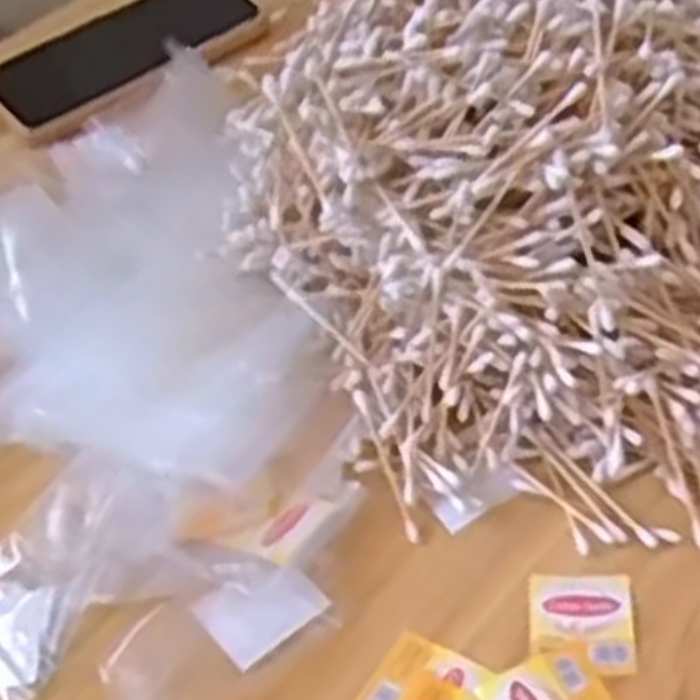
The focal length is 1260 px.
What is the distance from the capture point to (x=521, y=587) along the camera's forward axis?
492mm

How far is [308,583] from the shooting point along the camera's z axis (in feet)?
1.639

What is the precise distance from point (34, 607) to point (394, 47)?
0.887ft

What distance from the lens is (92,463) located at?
21.05 inches

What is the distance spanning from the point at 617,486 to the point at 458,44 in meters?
0.192

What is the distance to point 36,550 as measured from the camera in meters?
0.526

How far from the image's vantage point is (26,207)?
604 mm

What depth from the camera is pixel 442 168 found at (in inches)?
19.73

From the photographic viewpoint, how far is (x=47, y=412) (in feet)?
1.794

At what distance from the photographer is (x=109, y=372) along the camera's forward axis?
1.812ft

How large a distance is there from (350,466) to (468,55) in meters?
0.177

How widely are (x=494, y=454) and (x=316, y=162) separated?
0.142 meters

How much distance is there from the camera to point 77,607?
0.508 metres

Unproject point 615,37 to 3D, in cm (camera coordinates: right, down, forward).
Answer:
(10.8, -12.7, 50.1)

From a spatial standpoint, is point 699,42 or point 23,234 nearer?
point 699,42

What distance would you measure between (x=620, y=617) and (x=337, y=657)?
109mm

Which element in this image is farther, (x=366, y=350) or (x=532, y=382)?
(x=366, y=350)

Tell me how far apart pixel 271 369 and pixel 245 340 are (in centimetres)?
3.2

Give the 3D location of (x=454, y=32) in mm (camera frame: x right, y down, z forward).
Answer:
(42, -129, 509)

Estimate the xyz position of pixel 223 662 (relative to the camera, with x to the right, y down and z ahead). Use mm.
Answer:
(-47, 118, 487)
